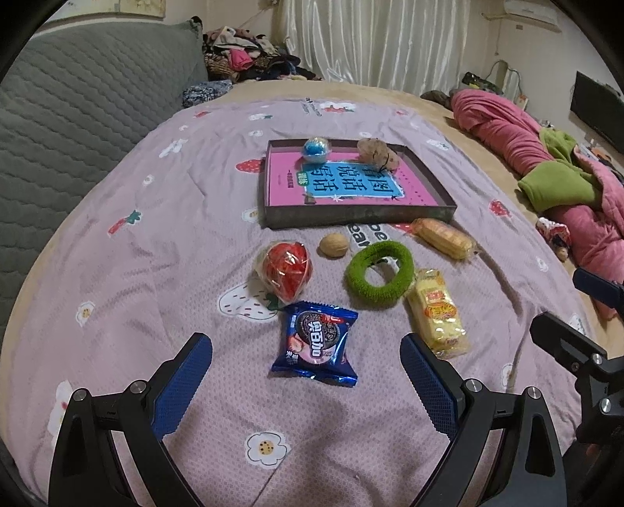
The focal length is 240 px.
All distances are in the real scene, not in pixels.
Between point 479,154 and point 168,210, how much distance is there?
907mm

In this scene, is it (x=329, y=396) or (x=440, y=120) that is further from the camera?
(x=440, y=120)

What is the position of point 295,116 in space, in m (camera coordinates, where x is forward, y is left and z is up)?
(0.603, 0.038, 0.438)

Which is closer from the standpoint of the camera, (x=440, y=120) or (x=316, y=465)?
(x=316, y=465)

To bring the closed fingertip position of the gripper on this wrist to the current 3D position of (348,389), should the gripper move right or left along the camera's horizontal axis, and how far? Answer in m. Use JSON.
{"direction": "right", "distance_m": 0.034}

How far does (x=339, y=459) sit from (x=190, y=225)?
328 millimetres

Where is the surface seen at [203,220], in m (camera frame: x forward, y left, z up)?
(0.317, 0.149, 0.067)

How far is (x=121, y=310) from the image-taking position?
21.0 cm

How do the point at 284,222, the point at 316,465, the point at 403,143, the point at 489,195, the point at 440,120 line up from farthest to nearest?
1. the point at 440,120
2. the point at 403,143
3. the point at 489,195
4. the point at 284,222
5. the point at 316,465

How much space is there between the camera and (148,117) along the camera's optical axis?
25.11 inches

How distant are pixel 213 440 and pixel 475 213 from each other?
508 mm

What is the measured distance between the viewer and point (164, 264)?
0.854 feet

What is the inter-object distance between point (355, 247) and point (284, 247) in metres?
0.12

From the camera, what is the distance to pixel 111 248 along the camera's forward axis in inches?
10.24

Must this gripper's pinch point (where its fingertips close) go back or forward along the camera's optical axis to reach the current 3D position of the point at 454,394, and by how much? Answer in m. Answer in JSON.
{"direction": "back", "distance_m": 0.068}

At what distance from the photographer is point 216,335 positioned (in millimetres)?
208

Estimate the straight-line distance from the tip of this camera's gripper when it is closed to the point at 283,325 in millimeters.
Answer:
95

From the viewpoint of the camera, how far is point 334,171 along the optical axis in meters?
0.42

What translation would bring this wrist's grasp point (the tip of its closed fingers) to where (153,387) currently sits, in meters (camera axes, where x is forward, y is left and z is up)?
(-0.066, 0.055, -0.008)

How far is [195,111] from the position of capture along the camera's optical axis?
676 millimetres

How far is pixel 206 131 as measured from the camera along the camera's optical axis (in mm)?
532

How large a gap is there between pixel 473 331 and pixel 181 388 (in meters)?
0.27

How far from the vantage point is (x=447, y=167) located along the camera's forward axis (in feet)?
1.56

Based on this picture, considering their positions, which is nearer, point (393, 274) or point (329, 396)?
point (329, 396)

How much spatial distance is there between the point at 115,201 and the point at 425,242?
20.99 inches

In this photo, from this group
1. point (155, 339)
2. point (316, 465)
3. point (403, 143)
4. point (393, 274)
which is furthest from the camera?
point (403, 143)

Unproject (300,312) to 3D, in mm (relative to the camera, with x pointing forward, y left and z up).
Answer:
(217, 7, -41)
